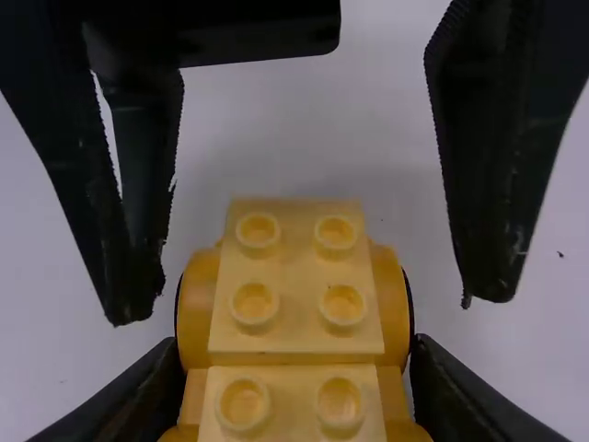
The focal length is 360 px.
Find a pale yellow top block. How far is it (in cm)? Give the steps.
Location: (279, 262)
Endpoints: (217, 281), (373, 280)
Size in the image = sqrt((373 - 217)^2 + (281 - 280)^2) = 156 px
Physical size: about 3.3 cm
Depth = focal length * physical size / size in the image = 360 * 3.3 / 156 = 7.6 cm
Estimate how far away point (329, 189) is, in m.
0.154
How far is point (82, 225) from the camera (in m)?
0.068
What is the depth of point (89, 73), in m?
0.067
